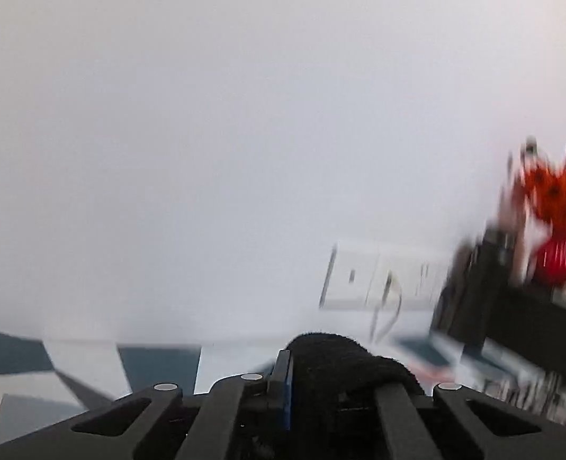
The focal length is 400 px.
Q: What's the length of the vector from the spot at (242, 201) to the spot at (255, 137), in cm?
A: 8.2 centimeters.
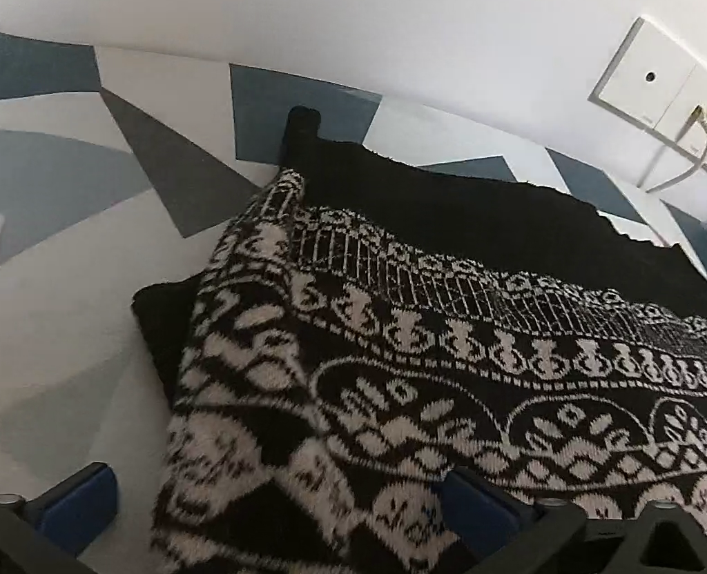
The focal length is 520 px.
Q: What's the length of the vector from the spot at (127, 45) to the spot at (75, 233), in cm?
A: 18.8 centimeters.
